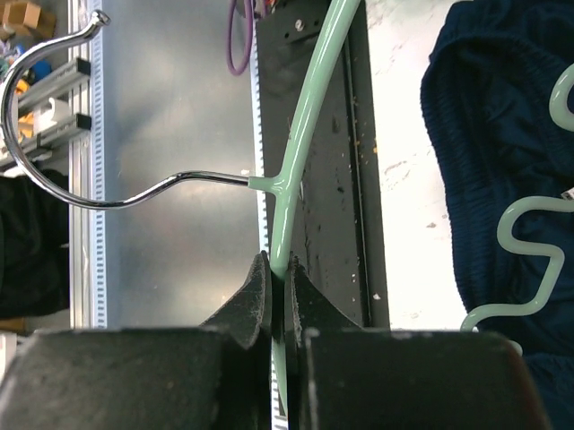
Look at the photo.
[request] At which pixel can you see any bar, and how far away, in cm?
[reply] x=295, y=144, 10.5 cm
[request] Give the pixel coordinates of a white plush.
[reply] I don't see the white plush anywhere in the frame.
